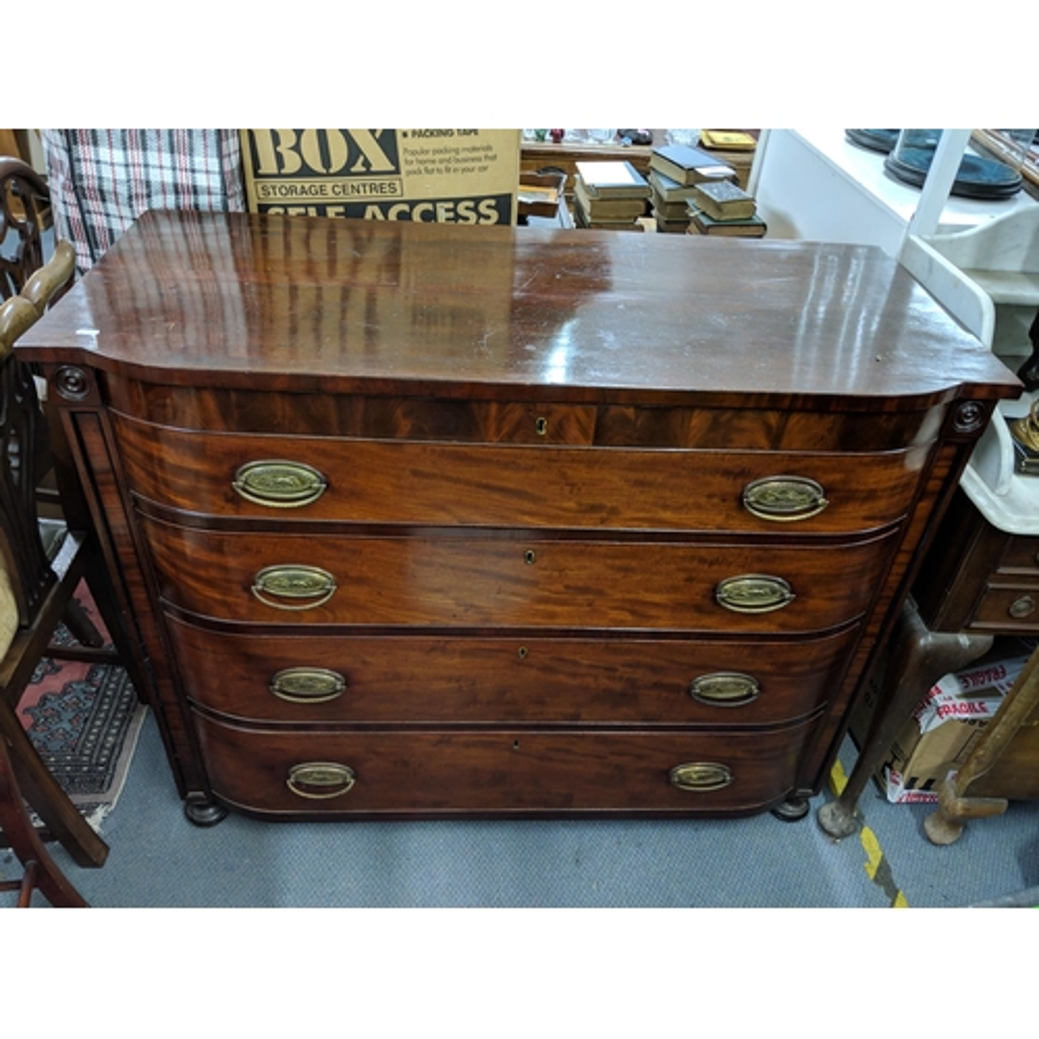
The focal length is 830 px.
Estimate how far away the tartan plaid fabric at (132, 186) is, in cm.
135.9
